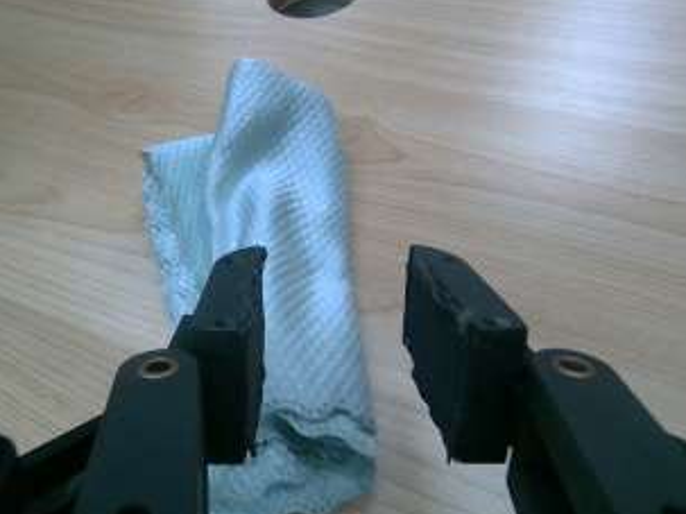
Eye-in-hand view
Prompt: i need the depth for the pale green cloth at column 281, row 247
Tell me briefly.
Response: Somewhere near 14.5 cm.

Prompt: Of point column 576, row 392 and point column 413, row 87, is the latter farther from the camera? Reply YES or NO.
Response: YES

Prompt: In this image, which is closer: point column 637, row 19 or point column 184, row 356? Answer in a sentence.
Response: I'd say point column 184, row 356.

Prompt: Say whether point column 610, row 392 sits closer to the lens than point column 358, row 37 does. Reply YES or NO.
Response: YES

